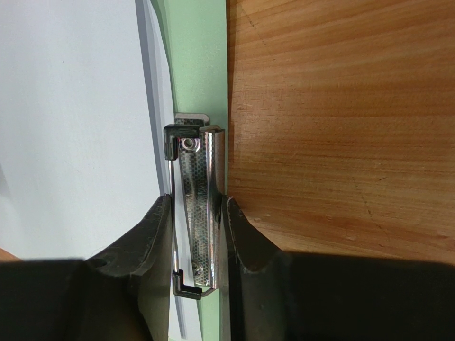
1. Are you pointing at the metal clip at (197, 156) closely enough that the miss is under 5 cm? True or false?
true
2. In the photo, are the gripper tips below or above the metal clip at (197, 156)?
below
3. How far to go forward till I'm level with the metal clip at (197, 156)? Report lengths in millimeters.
11
